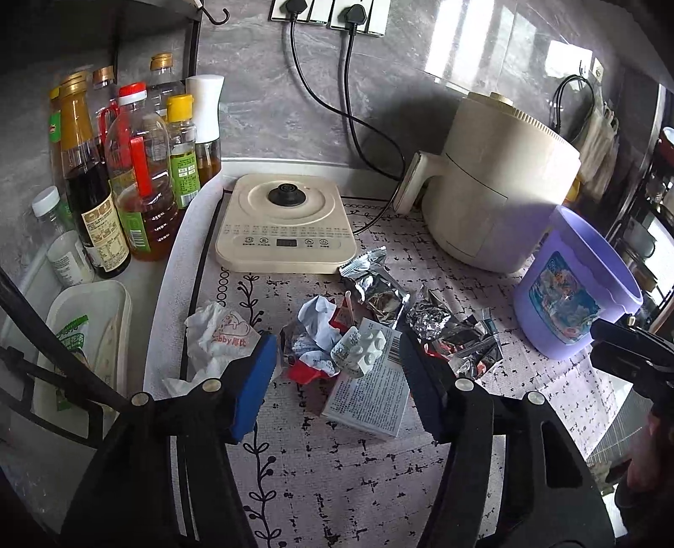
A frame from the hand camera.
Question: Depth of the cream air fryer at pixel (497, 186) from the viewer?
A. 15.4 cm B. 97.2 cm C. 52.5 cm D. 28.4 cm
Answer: D

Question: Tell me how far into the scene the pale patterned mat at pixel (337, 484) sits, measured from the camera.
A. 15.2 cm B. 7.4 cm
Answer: A

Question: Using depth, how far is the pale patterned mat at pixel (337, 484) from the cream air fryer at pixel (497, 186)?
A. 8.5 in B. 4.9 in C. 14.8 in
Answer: C

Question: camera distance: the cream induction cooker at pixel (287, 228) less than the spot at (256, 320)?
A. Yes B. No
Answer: B

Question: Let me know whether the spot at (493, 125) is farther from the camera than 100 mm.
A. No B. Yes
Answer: B

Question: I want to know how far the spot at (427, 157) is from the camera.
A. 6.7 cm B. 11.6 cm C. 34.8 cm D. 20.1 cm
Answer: C

